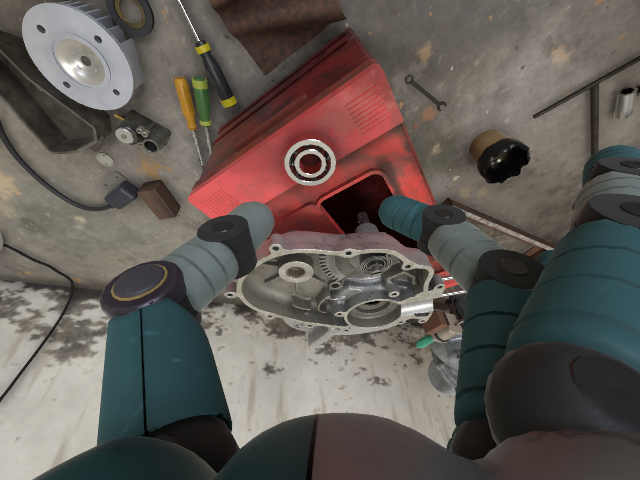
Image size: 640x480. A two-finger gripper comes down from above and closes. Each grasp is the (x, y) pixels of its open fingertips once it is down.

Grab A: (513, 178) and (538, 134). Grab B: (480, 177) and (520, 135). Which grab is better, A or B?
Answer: B

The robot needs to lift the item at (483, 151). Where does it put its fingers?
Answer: [[475, 174], [523, 137]]

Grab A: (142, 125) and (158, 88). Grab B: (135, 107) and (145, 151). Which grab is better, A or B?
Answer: B

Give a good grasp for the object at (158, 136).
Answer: [[116, 113], [168, 151]]

